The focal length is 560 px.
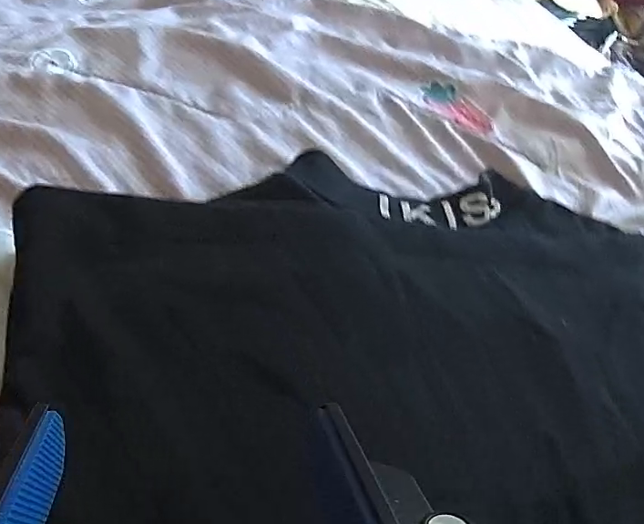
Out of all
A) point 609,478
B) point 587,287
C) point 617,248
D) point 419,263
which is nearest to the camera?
point 609,478

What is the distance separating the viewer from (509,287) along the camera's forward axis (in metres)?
0.26

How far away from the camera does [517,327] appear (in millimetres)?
240

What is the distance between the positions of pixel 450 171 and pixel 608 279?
13.3 centimetres

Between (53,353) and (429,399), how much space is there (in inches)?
5.30

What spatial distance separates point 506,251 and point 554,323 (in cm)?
4.9

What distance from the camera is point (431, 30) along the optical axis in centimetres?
54.4

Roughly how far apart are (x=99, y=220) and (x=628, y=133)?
0.54 meters

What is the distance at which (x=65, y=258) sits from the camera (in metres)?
0.19

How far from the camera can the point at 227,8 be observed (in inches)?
18.75

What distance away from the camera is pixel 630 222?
396 mm

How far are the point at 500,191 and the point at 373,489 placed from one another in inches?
11.37

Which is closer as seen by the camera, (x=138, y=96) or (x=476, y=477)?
(x=476, y=477)

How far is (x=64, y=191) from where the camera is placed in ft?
0.66

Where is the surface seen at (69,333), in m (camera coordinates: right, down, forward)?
(-0.085, 0.024, 0.175)

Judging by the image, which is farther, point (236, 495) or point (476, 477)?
point (476, 477)

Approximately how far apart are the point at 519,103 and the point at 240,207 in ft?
1.08

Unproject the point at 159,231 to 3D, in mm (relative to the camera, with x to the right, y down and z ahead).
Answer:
(-63, -12, 212)

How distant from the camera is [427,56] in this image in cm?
51.3

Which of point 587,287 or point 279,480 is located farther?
point 587,287

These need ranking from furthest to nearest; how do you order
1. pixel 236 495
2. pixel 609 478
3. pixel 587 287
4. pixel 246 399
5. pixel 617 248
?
pixel 617 248, pixel 587 287, pixel 609 478, pixel 246 399, pixel 236 495

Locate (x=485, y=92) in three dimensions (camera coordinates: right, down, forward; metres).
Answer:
(0.150, -0.146, 0.467)

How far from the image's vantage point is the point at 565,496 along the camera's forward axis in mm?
188
